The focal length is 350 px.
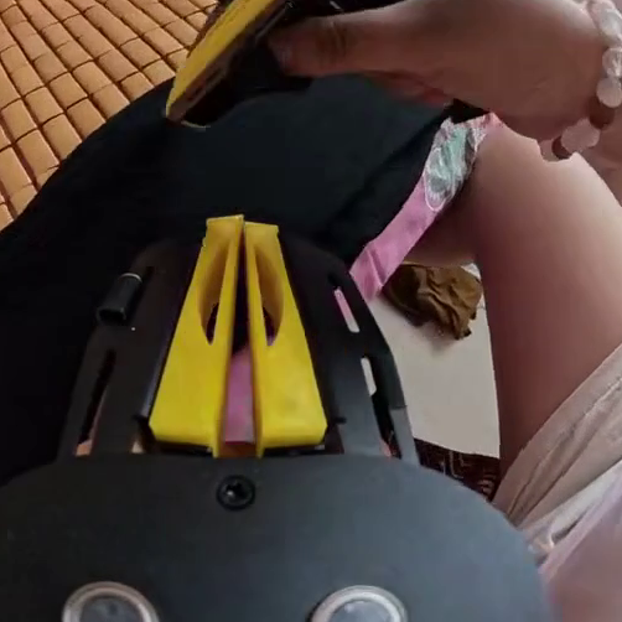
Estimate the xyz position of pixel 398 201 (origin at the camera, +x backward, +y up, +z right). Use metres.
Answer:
(-0.289, 0.091, 0.078)

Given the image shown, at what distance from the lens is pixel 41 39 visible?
203mm

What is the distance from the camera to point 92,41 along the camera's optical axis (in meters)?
0.220

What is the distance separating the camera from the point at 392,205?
0.285 meters

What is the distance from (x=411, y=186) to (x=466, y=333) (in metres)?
0.791

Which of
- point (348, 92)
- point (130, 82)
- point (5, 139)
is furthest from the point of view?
point (348, 92)

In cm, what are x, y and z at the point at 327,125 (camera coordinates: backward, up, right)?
(-27.5, 15.8, 1.9)

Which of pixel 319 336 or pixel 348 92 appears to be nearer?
pixel 319 336

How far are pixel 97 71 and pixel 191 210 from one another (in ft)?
0.573

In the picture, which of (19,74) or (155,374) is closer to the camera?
(155,374)

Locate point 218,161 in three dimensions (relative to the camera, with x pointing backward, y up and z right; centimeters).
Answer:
(-24.0, 11.1, -6.9)

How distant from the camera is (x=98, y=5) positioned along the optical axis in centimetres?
22.6

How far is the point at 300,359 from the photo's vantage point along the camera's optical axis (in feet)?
0.266

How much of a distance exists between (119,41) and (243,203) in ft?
0.718

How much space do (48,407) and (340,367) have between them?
0.204m

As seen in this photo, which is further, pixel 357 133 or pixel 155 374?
pixel 357 133

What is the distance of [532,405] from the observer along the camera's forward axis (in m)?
0.296

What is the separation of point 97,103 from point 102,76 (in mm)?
34

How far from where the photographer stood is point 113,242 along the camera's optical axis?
20.6 centimetres

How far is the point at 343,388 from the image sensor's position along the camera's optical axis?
77mm

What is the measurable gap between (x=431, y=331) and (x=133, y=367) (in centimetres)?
97.5

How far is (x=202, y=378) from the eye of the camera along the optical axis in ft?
0.241

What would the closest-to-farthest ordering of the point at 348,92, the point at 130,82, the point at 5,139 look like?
the point at 5,139 → the point at 130,82 → the point at 348,92
